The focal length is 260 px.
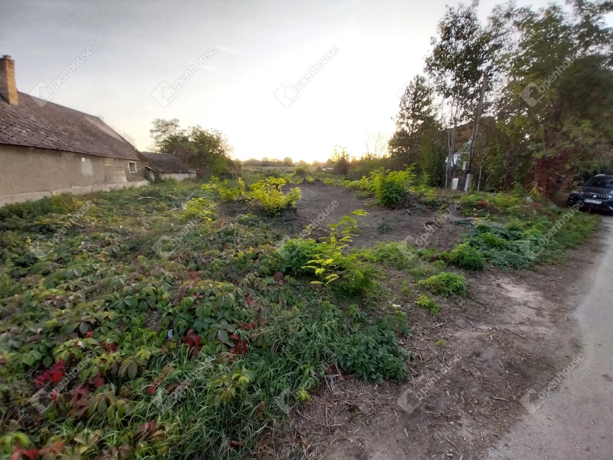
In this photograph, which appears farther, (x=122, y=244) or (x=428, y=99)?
(x=428, y=99)

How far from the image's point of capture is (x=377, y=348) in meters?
2.99

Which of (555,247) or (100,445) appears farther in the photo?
(555,247)

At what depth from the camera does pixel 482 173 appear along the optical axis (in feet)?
49.2

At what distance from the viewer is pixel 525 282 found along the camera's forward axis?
5078 mm

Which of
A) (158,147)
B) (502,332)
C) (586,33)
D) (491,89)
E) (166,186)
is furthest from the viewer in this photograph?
(158,147)

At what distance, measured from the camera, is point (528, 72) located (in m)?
11.3

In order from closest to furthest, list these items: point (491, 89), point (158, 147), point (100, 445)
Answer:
point (100, 445) → point (491, 89) → point (158, 147)

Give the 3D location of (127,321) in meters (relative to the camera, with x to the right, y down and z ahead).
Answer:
(-1.97, 1.01, 2.85)

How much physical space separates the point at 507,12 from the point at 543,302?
15.4 metres

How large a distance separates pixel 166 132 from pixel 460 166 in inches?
1176

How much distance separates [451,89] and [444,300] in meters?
17.1

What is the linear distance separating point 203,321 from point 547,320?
4.87m

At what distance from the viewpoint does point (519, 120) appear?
11.7 m

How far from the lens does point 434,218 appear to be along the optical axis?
944 centimetres

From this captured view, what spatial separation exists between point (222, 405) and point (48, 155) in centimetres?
1294

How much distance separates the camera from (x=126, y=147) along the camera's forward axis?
1752 cm

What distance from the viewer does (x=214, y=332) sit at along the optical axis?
276cm

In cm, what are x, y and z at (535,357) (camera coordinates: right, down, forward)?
(276, 153, 310)

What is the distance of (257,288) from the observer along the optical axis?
3.73 metres

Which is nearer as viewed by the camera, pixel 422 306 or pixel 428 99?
pixel 422 306

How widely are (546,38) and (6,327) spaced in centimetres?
1774

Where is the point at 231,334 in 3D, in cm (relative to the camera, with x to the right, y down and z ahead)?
(-82, 115, 283)
